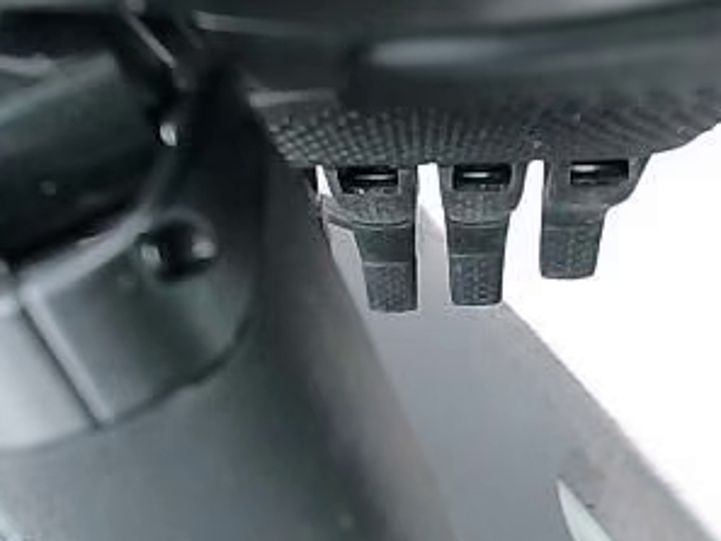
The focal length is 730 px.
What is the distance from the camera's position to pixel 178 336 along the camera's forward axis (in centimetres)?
5.3

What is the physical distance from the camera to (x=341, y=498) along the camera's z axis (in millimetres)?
64

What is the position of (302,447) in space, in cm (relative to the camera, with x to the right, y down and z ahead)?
(-0.5, 1.5, 6.1)

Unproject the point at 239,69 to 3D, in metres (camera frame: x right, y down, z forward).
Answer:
(-0.010, -0.016, 0.061)

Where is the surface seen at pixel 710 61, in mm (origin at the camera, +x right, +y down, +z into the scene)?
(27, -16, 59)

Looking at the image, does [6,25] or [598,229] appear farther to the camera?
[598,229]

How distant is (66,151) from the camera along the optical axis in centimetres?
5.3

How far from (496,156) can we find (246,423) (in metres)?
0.05

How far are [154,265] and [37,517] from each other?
25 mm

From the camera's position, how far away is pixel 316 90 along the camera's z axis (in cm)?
6.6

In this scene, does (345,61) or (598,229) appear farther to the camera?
(598,229)

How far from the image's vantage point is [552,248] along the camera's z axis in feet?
0.49

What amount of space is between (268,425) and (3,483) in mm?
22

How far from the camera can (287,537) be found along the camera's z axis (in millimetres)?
61

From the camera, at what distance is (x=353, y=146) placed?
8.3 cm

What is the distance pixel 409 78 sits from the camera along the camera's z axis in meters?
0.06

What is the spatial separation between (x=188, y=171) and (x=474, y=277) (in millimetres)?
126

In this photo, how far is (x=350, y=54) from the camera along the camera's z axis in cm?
5.9

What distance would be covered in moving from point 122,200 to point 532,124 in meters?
0.04

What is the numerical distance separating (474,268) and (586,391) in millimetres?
365
